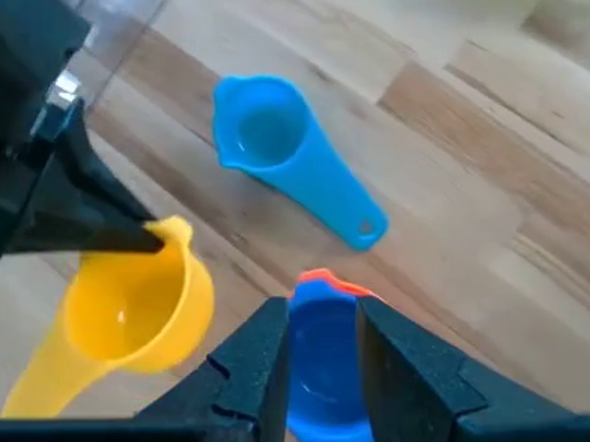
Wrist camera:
Increasing the gripper's distance from the glossy round yellow cup at pixel <136, 313> requires a lateral move to the right.
Carrying the glossy round yellow cup at pixel <136, 313> to the blue cup at pixel <273, 143> means a horizontal move to the right in the frame.
The vertical direction in the picture that takes the glossy round yellow cup at pixel <136, 313> to the blue cup at pixel <273, 143> is up.
